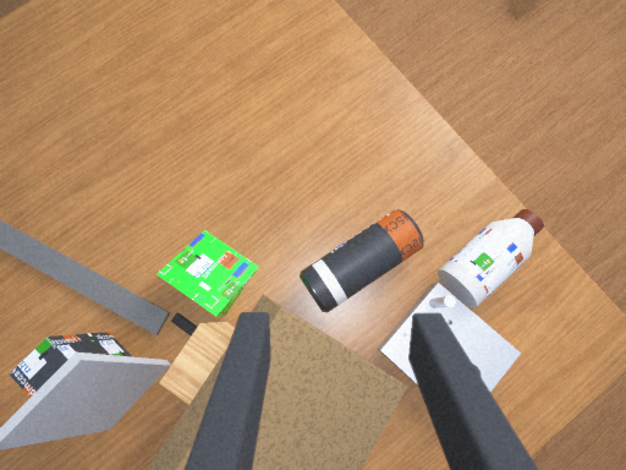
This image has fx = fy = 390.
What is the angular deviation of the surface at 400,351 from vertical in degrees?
90°.
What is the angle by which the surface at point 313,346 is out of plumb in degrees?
51°.
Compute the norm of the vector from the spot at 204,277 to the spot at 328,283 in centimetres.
13.9 cm.
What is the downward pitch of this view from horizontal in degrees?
78°.
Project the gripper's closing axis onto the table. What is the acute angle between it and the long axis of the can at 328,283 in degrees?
34°.
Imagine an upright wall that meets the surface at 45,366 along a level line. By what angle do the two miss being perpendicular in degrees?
0°.
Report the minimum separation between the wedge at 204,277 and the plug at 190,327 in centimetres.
2.6 cm.
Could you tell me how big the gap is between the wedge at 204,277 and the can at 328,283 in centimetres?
5.5 cm.
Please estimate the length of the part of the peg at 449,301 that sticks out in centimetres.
5.2 cm.
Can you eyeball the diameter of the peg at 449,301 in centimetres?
1.1 cm.
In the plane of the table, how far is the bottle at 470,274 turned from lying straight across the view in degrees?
41°.
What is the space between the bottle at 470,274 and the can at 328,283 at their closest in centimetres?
2.9 cm.
